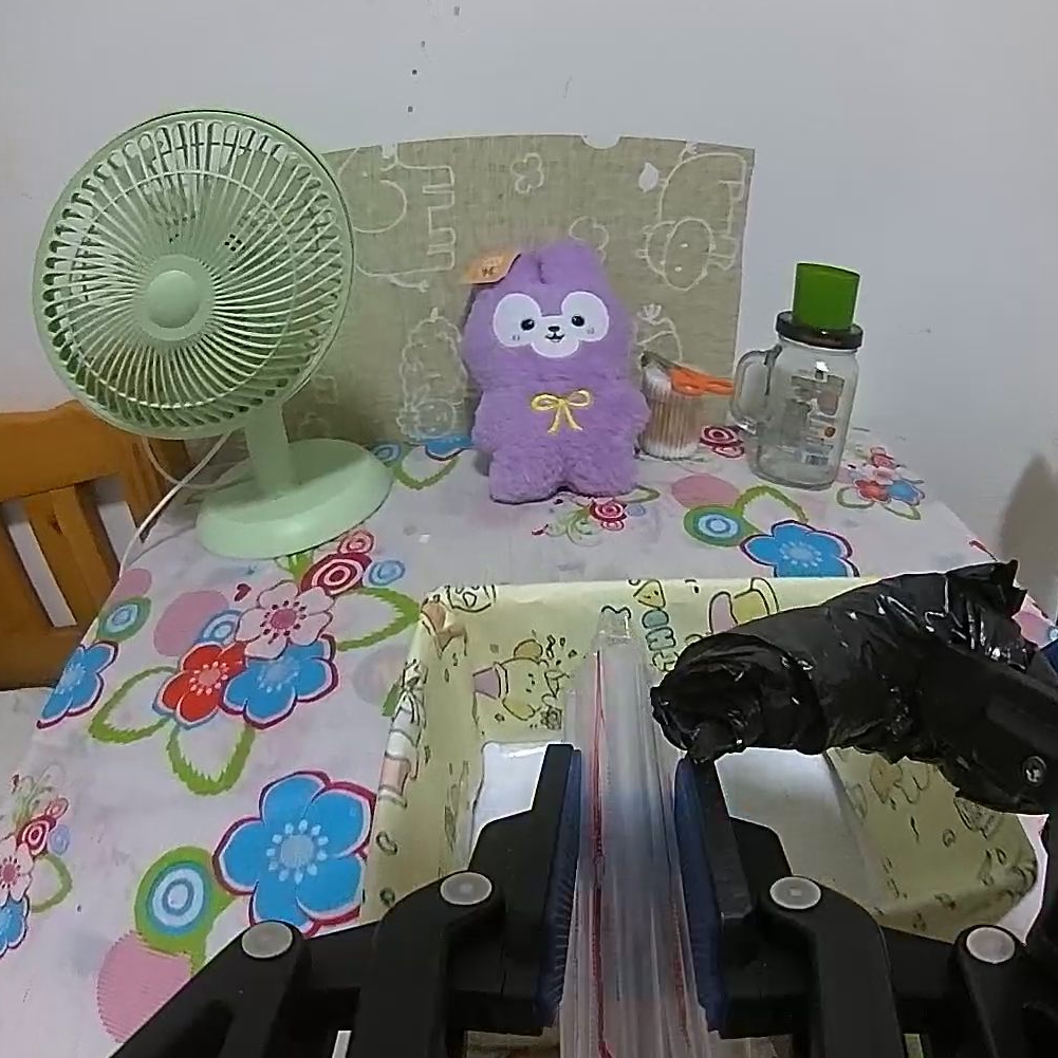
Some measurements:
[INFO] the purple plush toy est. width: 4.7 inches
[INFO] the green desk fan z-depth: 10.3 inches
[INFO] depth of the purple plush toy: 18.2 inches
